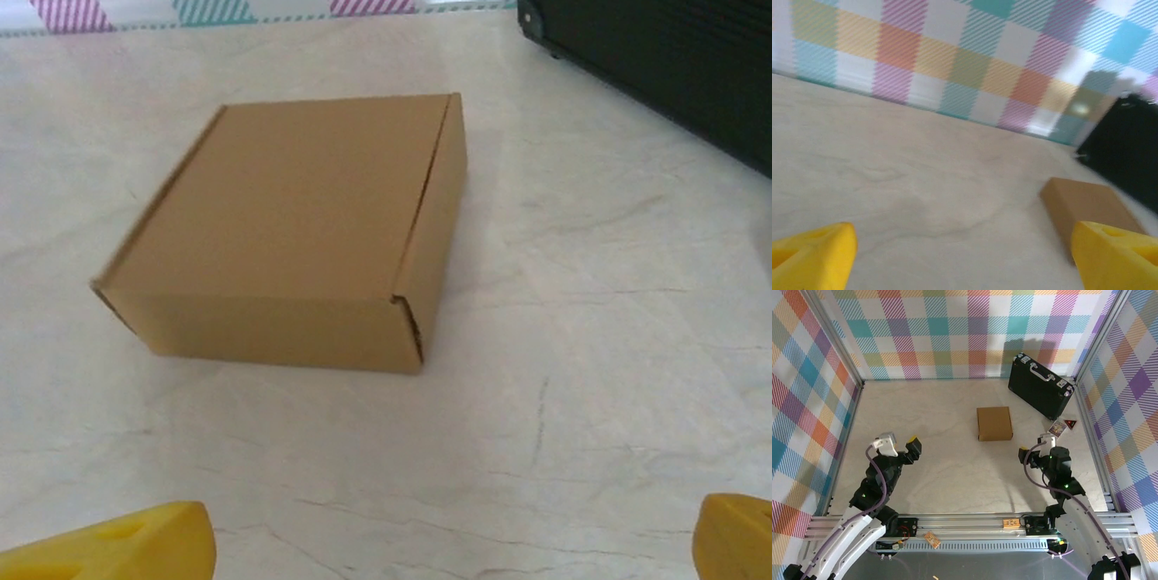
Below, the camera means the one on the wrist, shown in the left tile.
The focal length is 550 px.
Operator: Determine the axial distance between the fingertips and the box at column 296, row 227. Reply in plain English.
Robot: Looking down the gripper's axis, the fingertips are behind the box at column 296, row 227 by 184 millimeters.
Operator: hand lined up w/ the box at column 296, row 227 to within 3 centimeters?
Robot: No.
